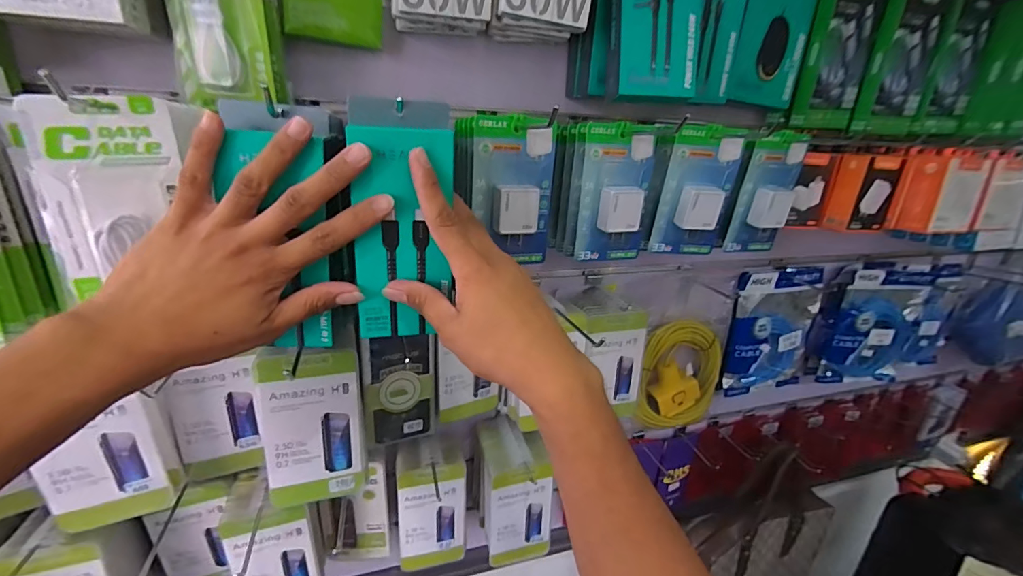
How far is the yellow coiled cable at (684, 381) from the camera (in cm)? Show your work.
Opposite edges: (677, 320), (677, 427)
Real size: about 17.7 cm
Size in the image = 427 - 320 = 107 px
Focal length: about 440 px
Depth = focal length * real size / size in the image = 440 * 17.7 / 107 = 72.8 cm
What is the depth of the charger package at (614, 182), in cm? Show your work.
Opposite edges: (619, 122), (607, 260)
Real size: about 15.1 cm
Size in the image = sqrt((619 - 607)^2 + (260 - 122)^2) = 139 px
Depth = focal length * real size / size in the image = 440 * 15.1 / 139 = 47.8 cm
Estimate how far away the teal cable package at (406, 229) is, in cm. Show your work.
Opposite edges: (398, 97), (398, 336)
Real size: about 17.6 cm
Size in the image = 336 - 97 = 239 px
Depth = focal length * real size / size in the image = 440 * 17.6 / 239 = 32.4 cm
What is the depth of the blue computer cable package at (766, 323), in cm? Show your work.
Opposite edges: (823, 267), (725, 395)
Real size: about 27.8 cm
Size in the image = sqrt((823 - 725)^2 + (395 - 267)^2) = 161 px
Depth = focal length * real size / size in the image = 440 * 27.8 / 161 = 76.0 cm
